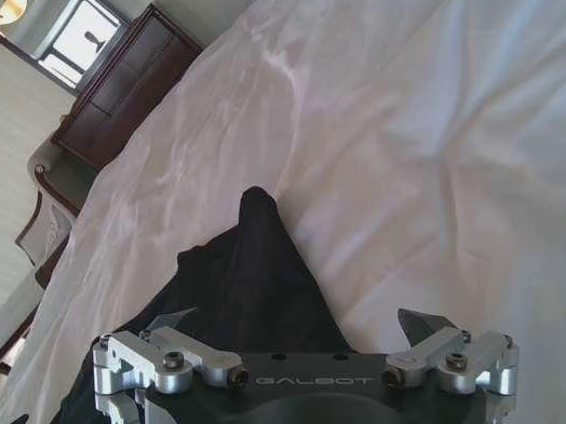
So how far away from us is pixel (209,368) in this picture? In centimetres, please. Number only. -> 11.6
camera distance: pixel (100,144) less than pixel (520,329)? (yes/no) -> No.
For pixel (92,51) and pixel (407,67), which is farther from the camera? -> pixel (92,51)
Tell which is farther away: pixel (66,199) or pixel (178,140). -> pixel (66,199)
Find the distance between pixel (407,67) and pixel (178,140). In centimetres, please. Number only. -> 62.1
